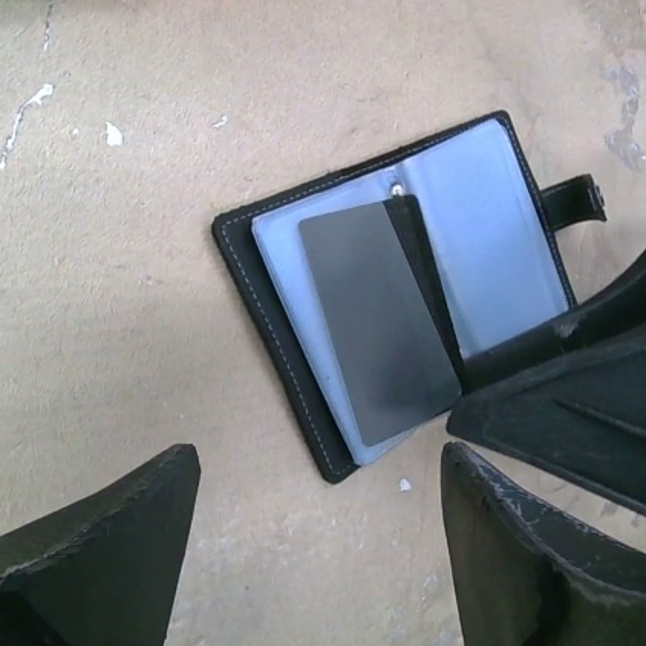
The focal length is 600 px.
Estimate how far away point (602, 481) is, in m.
0.194
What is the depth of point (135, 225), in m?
0.188
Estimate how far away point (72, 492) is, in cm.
17.7
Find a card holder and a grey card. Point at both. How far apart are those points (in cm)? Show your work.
Card holder: pixel (573, 199), depth ≈ 28.2 cm
Grey card: pixel (395, 368), depth ≈ 22.8 cm
Gap in the image plane ≈ 11.9 cm
Depth gap = 28.2 − 22.8 = 5.4 cm
Distance = √(gap in the image plane² + depth gap²) = √(11.9² + 5.4²) = 13.1 cm
